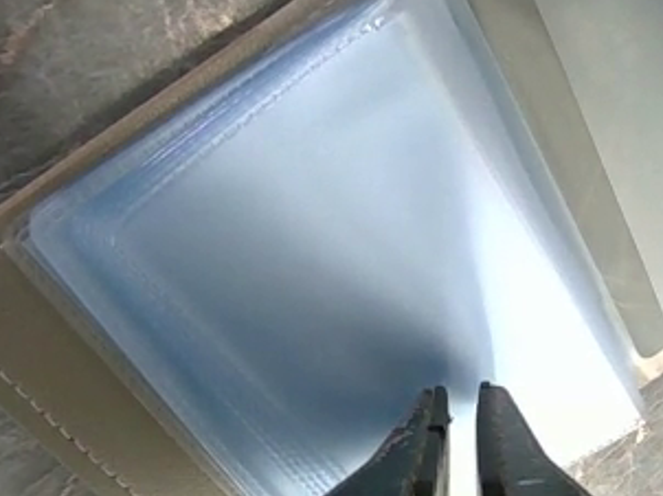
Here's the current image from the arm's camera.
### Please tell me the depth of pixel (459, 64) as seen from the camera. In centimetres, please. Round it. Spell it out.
thirteen centimetres

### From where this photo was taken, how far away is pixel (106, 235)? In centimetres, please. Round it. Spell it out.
twelve centimetres

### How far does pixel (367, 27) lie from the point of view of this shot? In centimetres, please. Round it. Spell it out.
twelve centimetres

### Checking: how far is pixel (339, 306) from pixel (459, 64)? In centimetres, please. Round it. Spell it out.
four centimetres

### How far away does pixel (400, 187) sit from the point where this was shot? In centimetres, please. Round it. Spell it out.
thirteen centimetres

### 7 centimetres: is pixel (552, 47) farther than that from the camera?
yes

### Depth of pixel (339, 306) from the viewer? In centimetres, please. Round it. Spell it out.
thirteen centimetres

